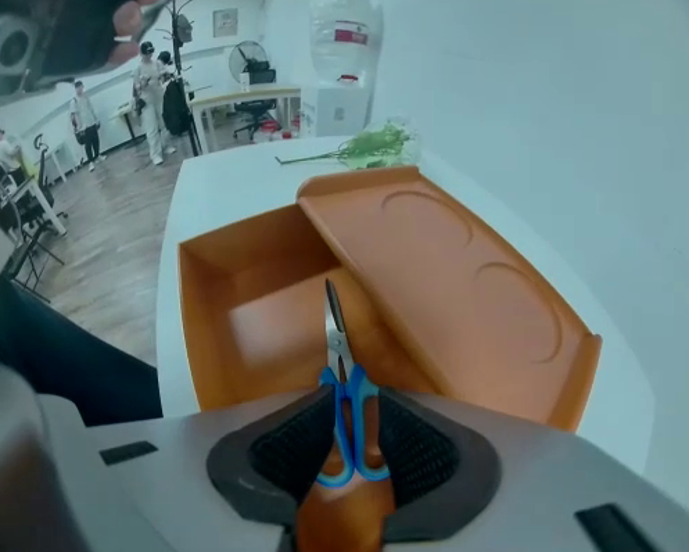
What's the depth of the spot at column 307, row 269 in this frame?
20.8cm.

What depth does the camera see the spot at column 437, row 110 at?
60.5cm.

what is distance of the spot at column 222, row 355 to the camera
14.9cm.

The spot at column 162, row 257 and the spot at column 523, row 214: which of them is farther from the lens?
The spot at column 523, row 214.

